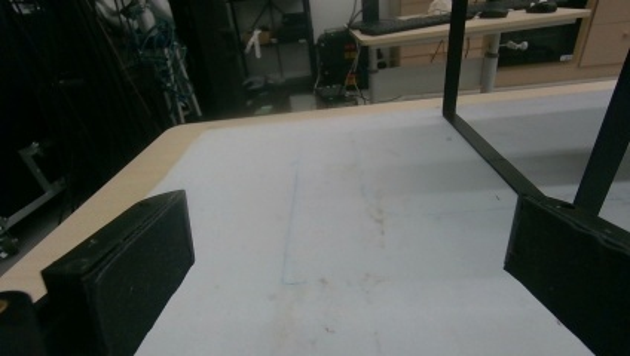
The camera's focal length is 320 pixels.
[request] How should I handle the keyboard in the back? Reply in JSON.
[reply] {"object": "keyboard", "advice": ["lift it with support along its length", "avoid pressing the keys", "check for a cable before moving it"]}
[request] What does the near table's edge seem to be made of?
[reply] Light-coloured wood
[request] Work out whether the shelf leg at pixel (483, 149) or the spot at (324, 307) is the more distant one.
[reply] The shelf leg at pixel (483, 149).
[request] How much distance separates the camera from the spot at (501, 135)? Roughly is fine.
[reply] Approximately 31 centimetres.
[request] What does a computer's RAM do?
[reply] Temporarily stores data in use
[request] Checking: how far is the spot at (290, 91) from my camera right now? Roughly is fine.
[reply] Approximately 208 centimetres.
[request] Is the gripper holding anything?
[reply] No, it's empty.
